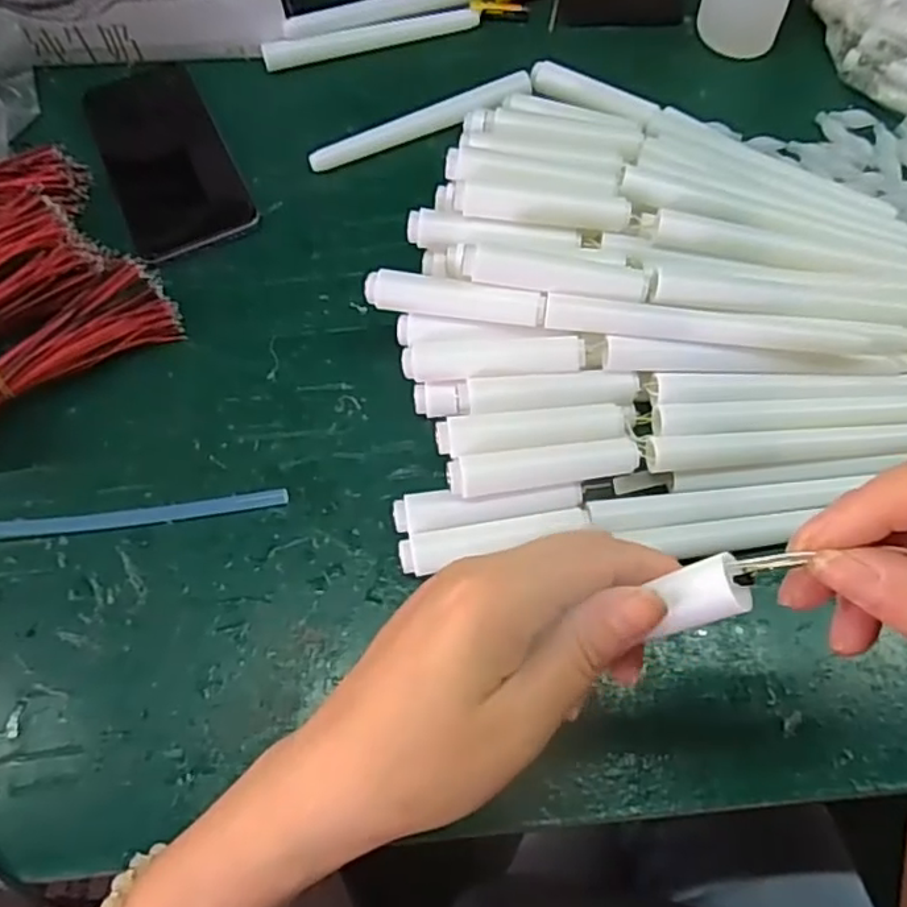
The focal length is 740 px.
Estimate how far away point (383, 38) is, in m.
0.490
